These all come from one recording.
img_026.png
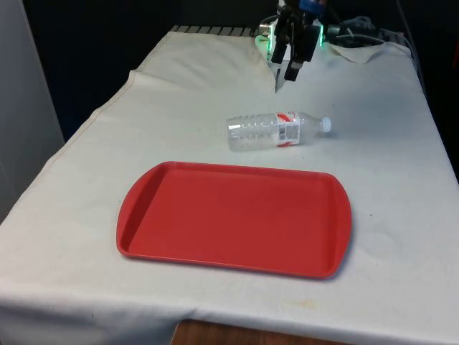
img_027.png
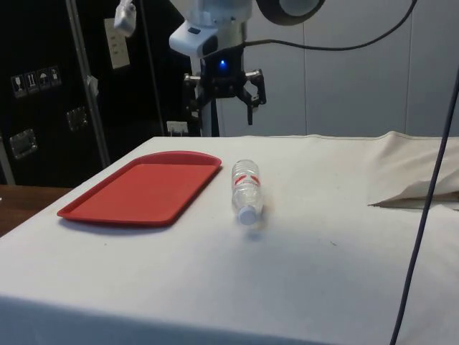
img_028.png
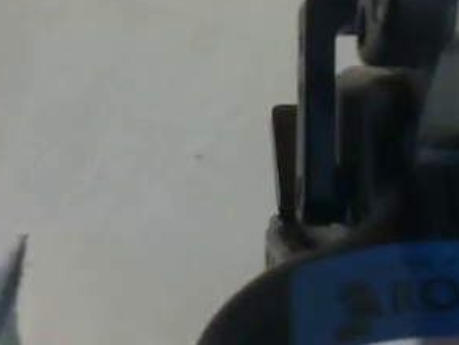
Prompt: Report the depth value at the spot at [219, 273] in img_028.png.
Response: 60.2 centimetres

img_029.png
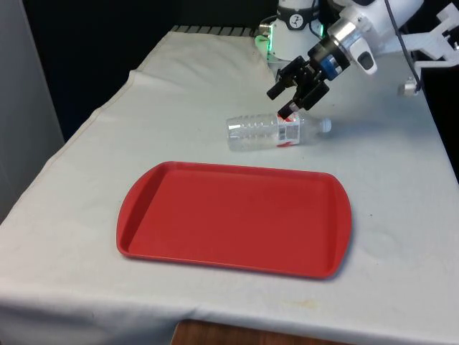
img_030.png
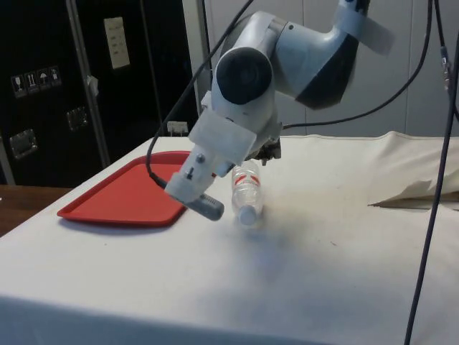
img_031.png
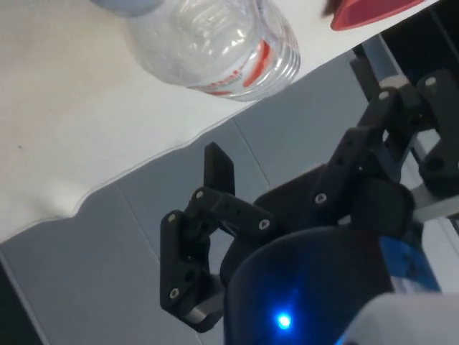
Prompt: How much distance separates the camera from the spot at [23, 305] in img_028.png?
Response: 54.5 centimetres

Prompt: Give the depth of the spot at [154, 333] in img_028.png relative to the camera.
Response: 61.7 centimetres

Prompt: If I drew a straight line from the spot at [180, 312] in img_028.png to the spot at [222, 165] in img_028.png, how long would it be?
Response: 12.1 centimetres

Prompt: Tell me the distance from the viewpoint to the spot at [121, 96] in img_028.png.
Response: 48.0 centimetres

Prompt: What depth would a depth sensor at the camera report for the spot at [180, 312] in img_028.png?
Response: 61.4 centimetres

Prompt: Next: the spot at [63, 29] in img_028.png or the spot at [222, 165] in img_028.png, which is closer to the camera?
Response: The spot at [63, 29] in img_028.png

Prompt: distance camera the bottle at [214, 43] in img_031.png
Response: 18.7 centimetres

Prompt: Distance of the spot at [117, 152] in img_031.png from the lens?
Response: 53.1 centimetres

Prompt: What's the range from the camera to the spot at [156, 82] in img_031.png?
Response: 37.2 centimetres

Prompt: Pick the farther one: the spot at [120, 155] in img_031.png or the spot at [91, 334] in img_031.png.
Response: The spot at [91, 334] in img_031.png

